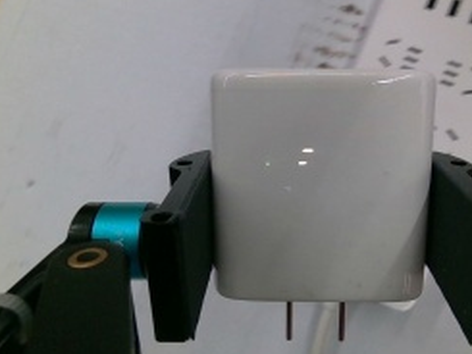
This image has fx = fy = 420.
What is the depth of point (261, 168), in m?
0.092
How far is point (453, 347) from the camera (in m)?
0.262
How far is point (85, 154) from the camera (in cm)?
30.7
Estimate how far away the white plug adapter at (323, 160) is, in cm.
9.5
